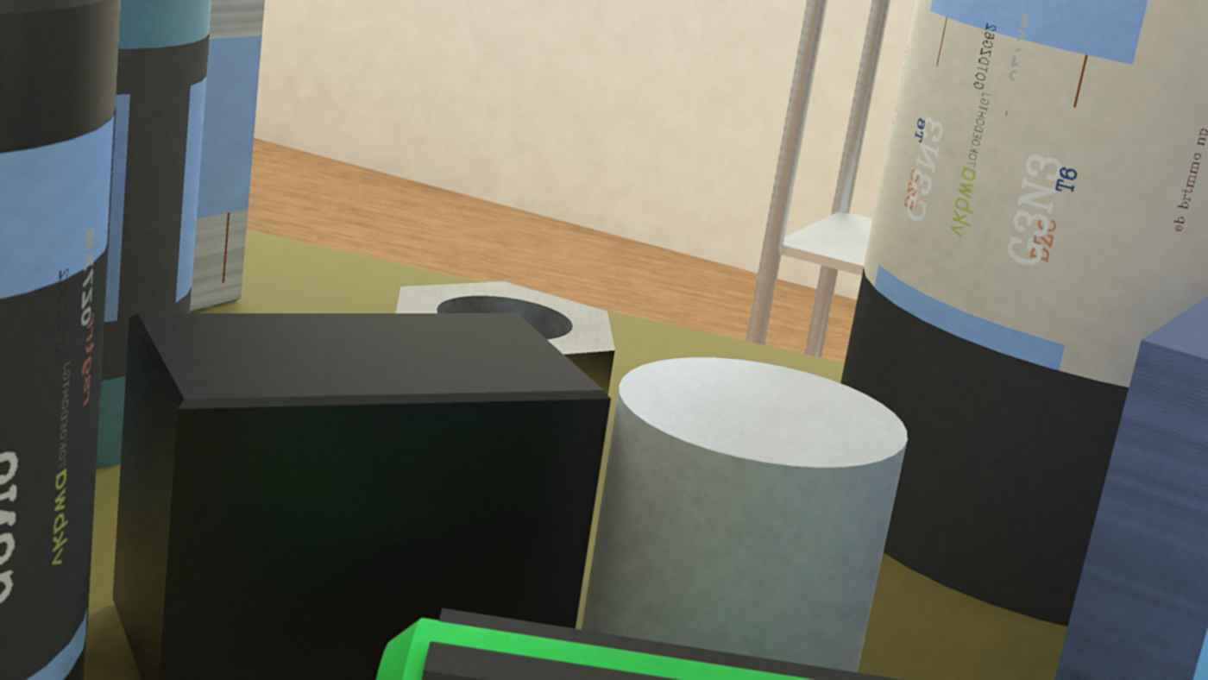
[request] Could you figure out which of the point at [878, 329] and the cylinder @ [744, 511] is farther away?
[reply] the point at [878, 329]
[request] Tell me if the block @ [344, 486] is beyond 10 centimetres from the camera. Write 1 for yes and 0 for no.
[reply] 1
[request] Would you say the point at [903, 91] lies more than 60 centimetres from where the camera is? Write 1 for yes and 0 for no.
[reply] 0
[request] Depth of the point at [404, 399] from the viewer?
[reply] ~20.3 centimetres
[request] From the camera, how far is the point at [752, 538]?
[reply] ~20.3 centimetres
